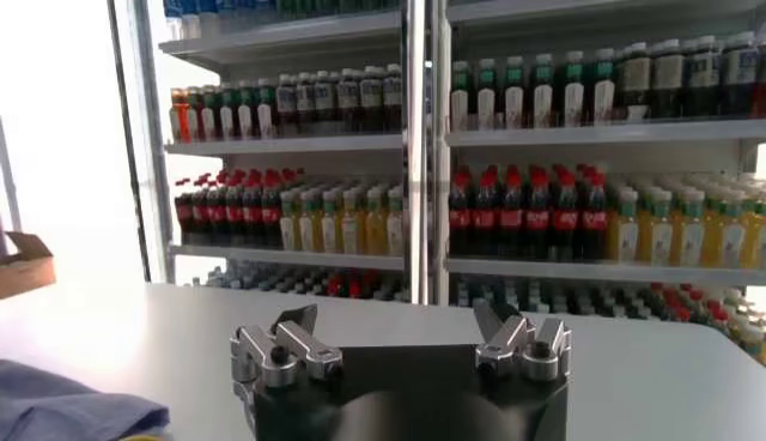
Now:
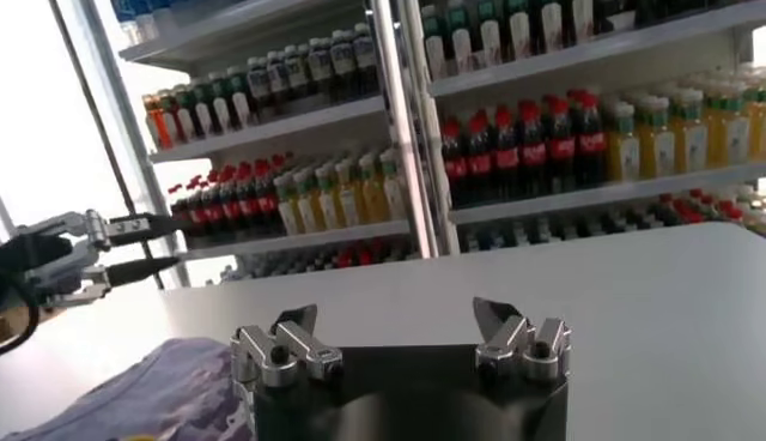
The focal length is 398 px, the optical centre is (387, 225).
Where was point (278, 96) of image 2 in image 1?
[302, 115]
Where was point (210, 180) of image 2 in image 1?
[218, 180]
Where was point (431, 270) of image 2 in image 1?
[419, 316]
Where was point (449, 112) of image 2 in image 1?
[462, 162]
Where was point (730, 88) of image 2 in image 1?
[731, 194]
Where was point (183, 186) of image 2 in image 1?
[191, 181]
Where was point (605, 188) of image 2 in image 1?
[599, 265]
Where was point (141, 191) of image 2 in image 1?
[148, 176]
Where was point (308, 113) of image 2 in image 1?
[327, 137]
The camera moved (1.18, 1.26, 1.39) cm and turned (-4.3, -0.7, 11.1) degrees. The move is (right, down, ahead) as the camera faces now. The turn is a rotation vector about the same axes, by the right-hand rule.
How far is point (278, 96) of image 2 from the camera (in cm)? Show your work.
Match in image 1: (302, 115)
Lens distortion: small
Corrected for the turn = (302, 115) rotated by (4.3, 0.7, -11.1) degrees = (282, 101)
Shift in y = 101 − 96 = 5 px, too small to triangulate
Depth by eye ≈ 122.3 cm
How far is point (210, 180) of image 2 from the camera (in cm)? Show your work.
Match in image 1: (218, 180)
Lens distortion: small
Corrected for the turn = (218, 180) rotated by (4.3, 0.7, -11.1) degrees = (214, 183)
Shift in x = 214 − 210 = 4 px, too small to triangulate
Depth by eye ≈ 146.4 cm
